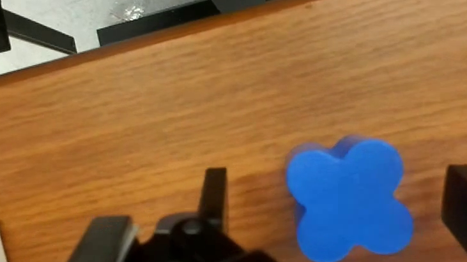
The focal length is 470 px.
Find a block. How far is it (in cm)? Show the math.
Location: (350, 201)
Opposite edges: (298, 208), (395, 190)
Size in the image = sqrt((395 - 298)^2 + (208 - 190)^2) = 99 px
True size ≈ 3.1 cm
Depth = focal length * true size / size in the image = 470 * 3.1 / 99 = 14.7 cm
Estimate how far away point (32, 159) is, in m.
0.193
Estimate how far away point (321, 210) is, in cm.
14.8
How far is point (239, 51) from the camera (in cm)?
18.5
